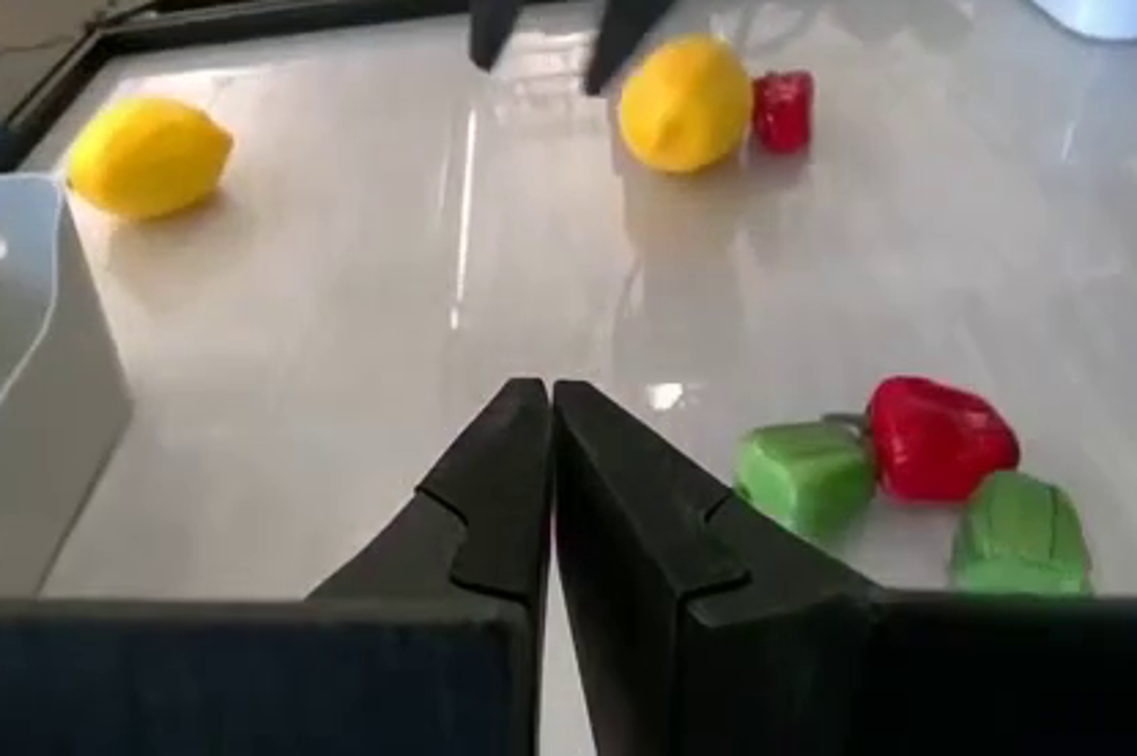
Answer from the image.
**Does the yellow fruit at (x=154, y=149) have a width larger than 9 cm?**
no

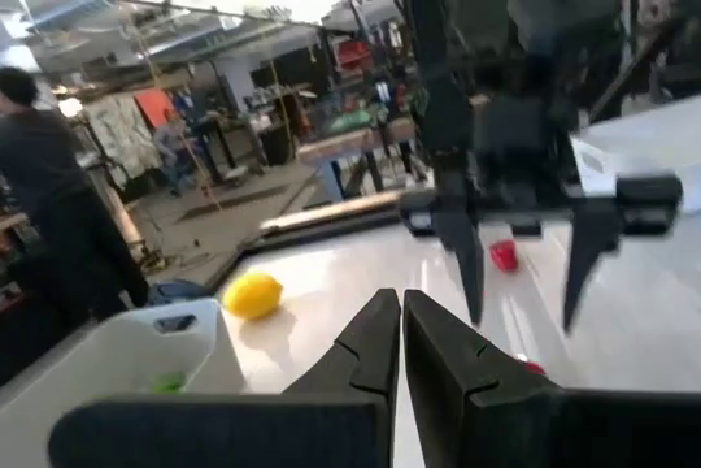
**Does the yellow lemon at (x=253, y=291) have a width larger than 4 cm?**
yes

